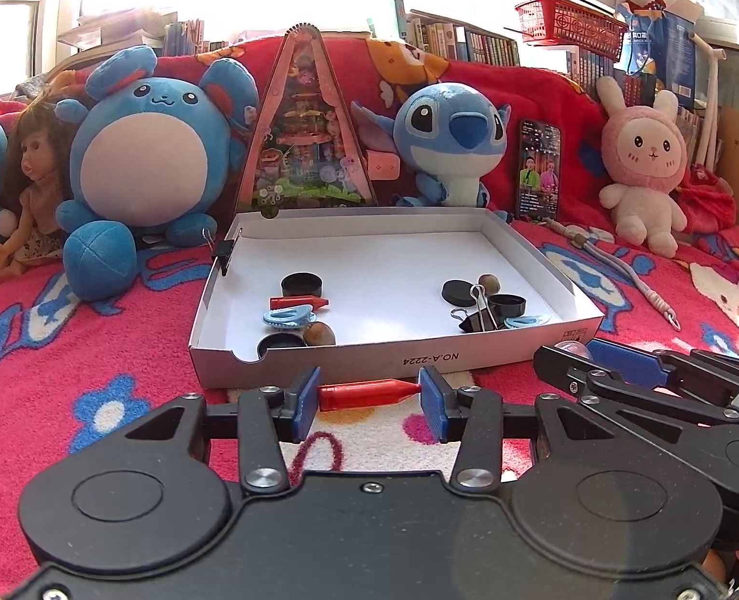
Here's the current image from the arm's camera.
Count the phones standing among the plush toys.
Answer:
One phone.
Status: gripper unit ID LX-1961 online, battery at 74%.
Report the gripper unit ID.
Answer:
The gripper unit ID is LX-1961.
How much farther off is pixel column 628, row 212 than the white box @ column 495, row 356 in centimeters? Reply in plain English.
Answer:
My estimate is 23.0 cm.
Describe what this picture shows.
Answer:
A robot gripper holds a small red object in front of a shallow white box of small items, with plush toys and a doll lined up behind it on a red patterned blanket.
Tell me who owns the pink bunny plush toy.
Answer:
Can't tell from the photo.
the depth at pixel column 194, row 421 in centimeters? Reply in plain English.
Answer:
The depth is 8.0 cm.
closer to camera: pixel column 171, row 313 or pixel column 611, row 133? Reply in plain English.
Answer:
Pixel column 171, row 313, it seems.
